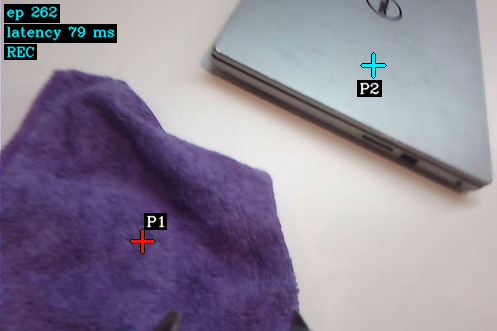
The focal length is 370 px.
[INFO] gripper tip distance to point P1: 85 millimetres.
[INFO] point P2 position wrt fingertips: Right: 88 millimetres, up: 10 millimetres, forward: 242 millimetres.
